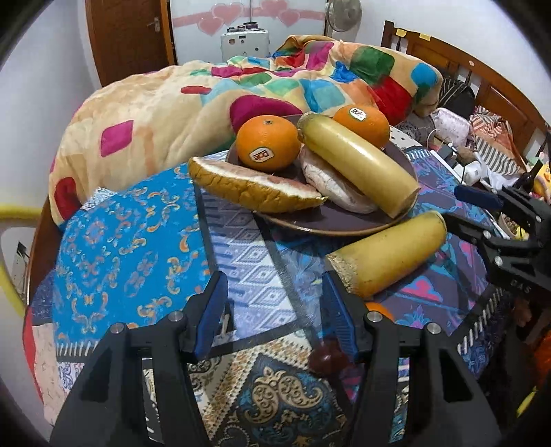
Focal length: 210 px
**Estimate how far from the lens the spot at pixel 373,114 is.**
From the look of it, the spot at pixel 373,114 is 17.8cm from the camera.

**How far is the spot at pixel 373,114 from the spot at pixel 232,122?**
The estimated distance from the spot at pixel 232,122 to the spot at pixel 373,114 is 25.9cm.

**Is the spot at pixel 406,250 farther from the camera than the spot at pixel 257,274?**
no

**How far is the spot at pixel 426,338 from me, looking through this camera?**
The z-distance from the camera to the spot at pixel 426,338 is 5.2cm.

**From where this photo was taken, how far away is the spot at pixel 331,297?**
The z-distance from the camera to the spot at pixel 331,297 is 9.1cm.

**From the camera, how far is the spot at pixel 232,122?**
Measured from the camera, the spot at pixel 232,122 is 35.2cm away.

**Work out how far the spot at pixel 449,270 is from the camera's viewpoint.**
Measured from the camera, the spot at pixel 449,270 is 13.7cm away.

